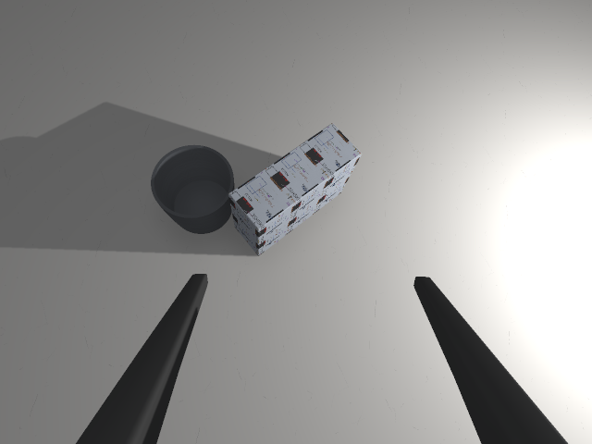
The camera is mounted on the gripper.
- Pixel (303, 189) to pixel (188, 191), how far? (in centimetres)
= 19.6
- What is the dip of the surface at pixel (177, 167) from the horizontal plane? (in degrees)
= 86
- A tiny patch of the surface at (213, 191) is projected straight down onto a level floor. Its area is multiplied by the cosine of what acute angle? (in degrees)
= 0
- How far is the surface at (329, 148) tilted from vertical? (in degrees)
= 90
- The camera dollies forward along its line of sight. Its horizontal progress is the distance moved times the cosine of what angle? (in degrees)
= 70
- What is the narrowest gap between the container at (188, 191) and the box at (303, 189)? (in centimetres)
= 0.7
